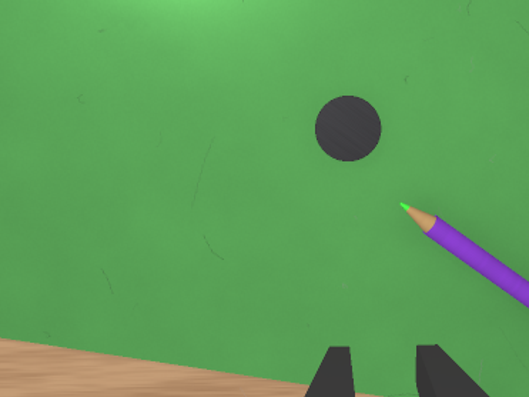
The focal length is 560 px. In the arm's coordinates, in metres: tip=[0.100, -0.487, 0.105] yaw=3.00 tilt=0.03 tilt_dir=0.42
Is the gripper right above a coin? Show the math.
Coin: pixel (348, 129)
Where the gripper would land: (361, 218)
Error right in the picture ≈ -0.005 m
Error up in the picture ≈ 0.032 m
Picture right, in the arm's axes = (cos(yaw), sin(yaw)) = (cos(3.00), sin(3.00)) = (-0.990, 0.141)
Picture up, in the arm's axes = (-sin(yaw), cos(yaw)) = (-0.141, -0.990)
Move = error right × picture right + error up × picture up = -0.005 × (-0.990, 0.141) + 0.032 × (-0.141, -0.990) = (0.000, -0.032) m
Goal = tip + move = (0.100, -0.487) + (0.000, -0.032) = (0.100, -0.519) m
Distance to move = √(0.000² + (-0.032)²) = 0.032 m
Lined up (within 0.02 m)? 0.032 ≥ 0.02, so no
